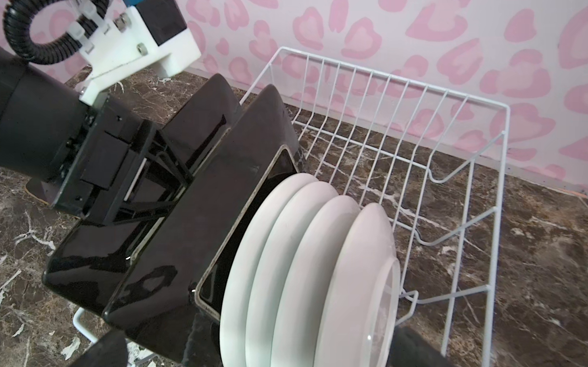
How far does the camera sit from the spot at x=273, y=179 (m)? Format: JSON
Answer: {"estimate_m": 0.231}
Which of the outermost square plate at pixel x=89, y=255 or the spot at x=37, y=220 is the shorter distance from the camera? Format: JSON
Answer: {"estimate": "outermost square plate at pixel x=89, y=255"}
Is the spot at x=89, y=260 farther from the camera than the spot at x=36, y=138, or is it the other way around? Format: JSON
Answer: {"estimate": "spot at x=89, y=260"}
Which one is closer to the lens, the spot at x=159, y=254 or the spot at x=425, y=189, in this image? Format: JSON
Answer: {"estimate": "spot at x=159, y=254"}
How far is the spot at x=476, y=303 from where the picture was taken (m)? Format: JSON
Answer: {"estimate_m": 0.374}
